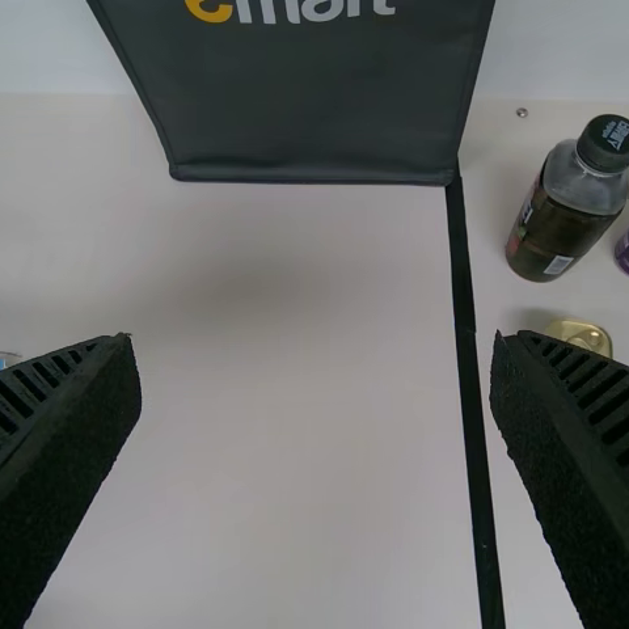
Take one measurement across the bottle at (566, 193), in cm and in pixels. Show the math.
True size ≈ 6.7 cm
Endpoints: (536, 179), (614, 217)
Size in the image = √((614 - 536)² + (217 - 179)²) = 87 px
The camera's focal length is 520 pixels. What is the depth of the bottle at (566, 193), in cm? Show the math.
Depth = focal length × true size / size in the image = 520 × 6.7 / 87 = 40.0 cm
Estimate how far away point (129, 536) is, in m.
0.399
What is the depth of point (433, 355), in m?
0.466
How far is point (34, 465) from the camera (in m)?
0.074
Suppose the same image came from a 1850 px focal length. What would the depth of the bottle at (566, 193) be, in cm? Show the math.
Depth = focal length × true size / size in the image = 1850 × 6.7 / 87 = 142.5 cm
